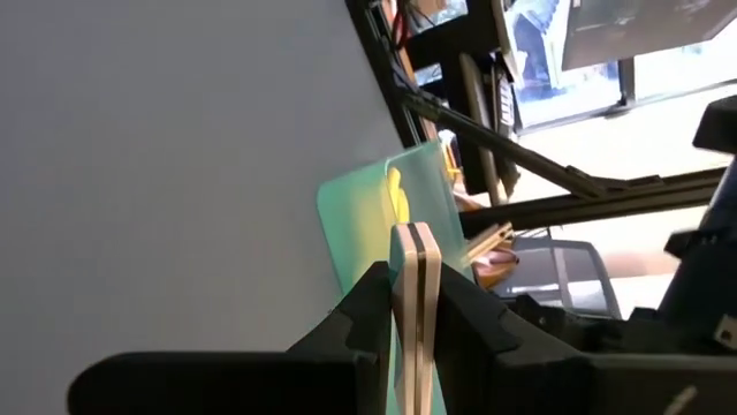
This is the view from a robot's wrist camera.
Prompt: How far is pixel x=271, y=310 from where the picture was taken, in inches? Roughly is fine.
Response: roughly 10in

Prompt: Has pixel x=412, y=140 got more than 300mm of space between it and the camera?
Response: yes

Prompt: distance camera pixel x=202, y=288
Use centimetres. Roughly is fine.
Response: roughly 21cm

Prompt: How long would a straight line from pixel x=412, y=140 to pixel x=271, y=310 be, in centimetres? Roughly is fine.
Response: roughly 33cm

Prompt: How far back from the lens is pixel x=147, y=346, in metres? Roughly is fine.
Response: roughly 0.18m

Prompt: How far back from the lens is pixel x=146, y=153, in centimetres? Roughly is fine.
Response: roughly 19cm

